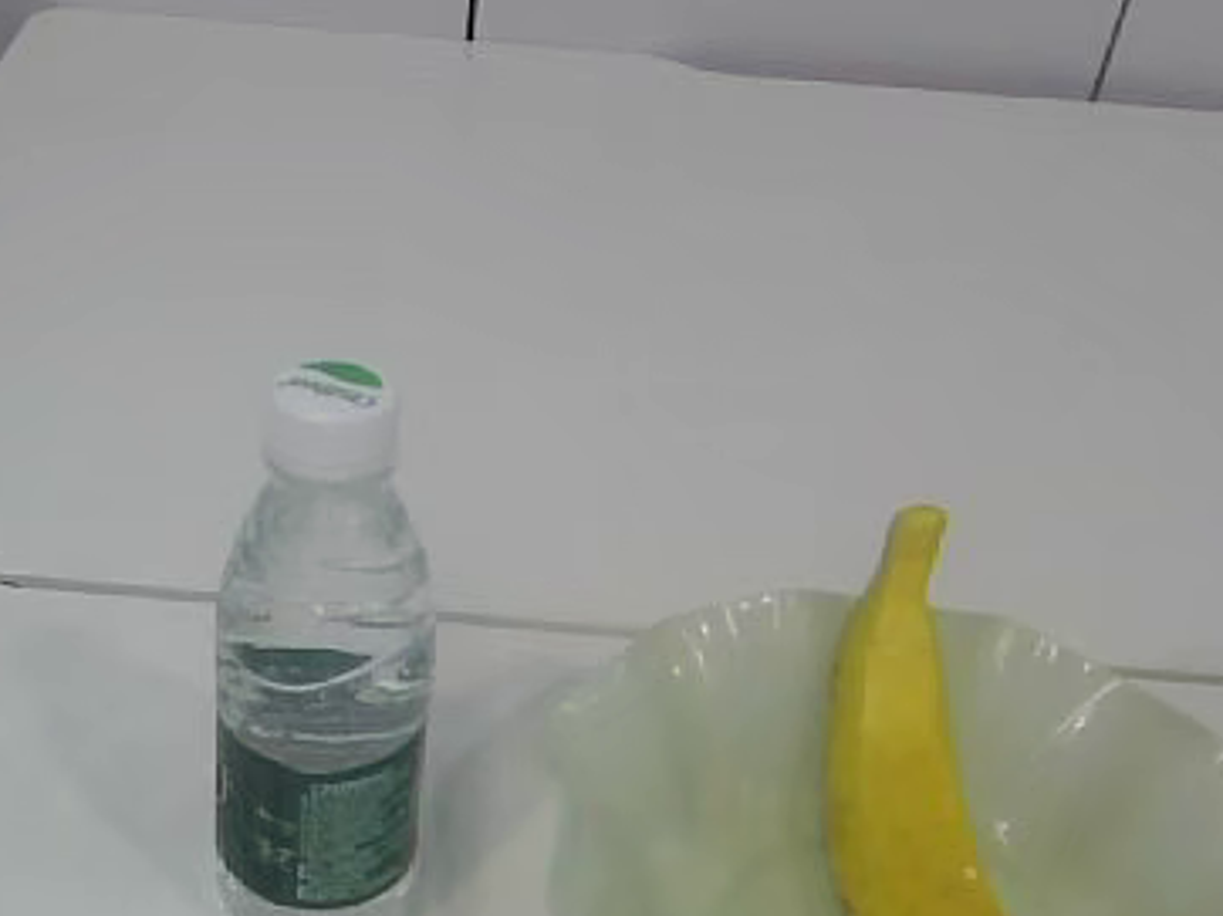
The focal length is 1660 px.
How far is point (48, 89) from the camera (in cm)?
97.3
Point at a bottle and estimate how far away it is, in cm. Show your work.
Pixel: (326, 616)
Opposite edges: (217, 664), (430, 664)
Size in pixels = 430 - 217 = 213 px
True size ≈ 5.4 cm
Distance from the camera = focal length · true size / size in pixels = 1660 · 5.4 / 213 = 42.1 cm
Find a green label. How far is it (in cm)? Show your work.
Pixel: (309, 839)
Opposite edges: (218, 814), (417, 824)
Size in pixels = √((417 - 218)² + (824 - 814)²) = 199 px
True size ≈ 5.4 cm
Distance from the camera = focal length · true size / size in pixels = 1660 · 5.4 / 199 = 45.0 cm
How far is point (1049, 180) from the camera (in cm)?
94.7
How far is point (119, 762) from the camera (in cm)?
53.9
